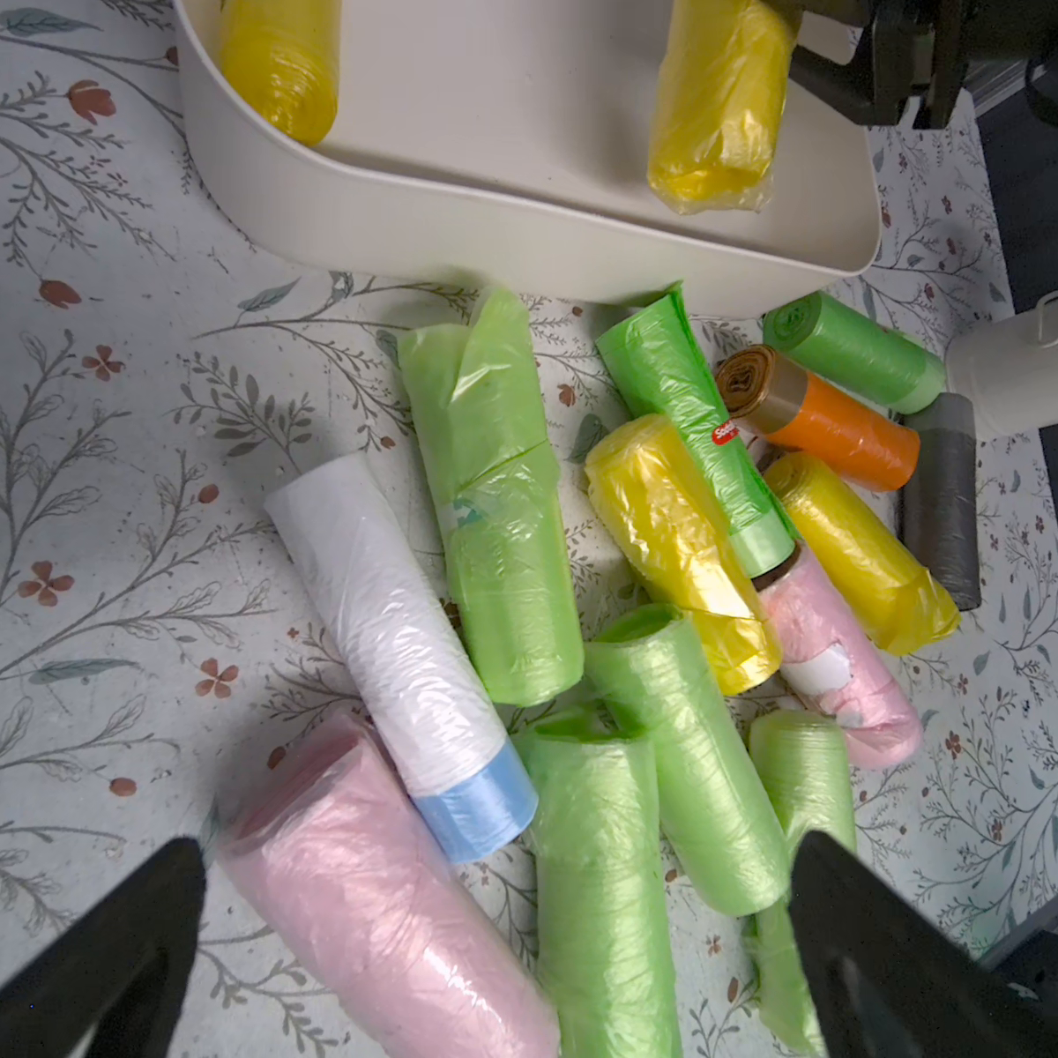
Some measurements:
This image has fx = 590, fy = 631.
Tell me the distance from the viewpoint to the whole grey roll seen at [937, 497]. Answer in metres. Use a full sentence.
The estimated depth of the whole grey roll seen at [937, 497] from the camera is 0.415 m.
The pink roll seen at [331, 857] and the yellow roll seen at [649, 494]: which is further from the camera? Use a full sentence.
Between the pink roll seen at [331, 857] and the yellow roll seen at [649, 494], the one lying at greater depth is the yellow roll.
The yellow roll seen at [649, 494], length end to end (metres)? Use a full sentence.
Taking its longest dimension, the yellow roll seen at [649, 494] measures about 0.134 m.
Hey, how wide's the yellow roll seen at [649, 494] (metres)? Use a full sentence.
Width-wise, the yellow roll seen at [649, 494] comes in at 0.045 m.
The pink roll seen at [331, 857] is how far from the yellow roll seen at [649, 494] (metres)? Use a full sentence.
The yellow roll seen at [649, 494] and the pink roll seen at [331, 857] are 0.189 m apart.
